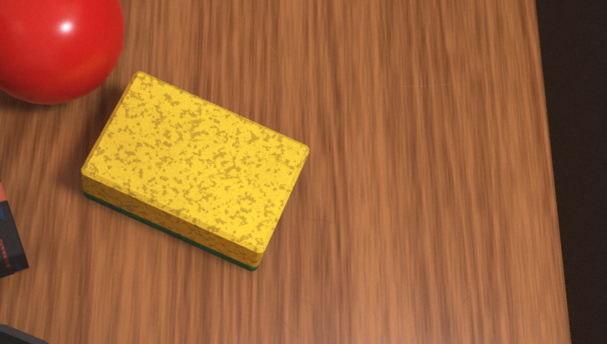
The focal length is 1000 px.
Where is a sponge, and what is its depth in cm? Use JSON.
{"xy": [193, 170], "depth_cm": 43.8}
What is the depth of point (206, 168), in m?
0.440
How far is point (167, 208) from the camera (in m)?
0.431
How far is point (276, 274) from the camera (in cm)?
45.9
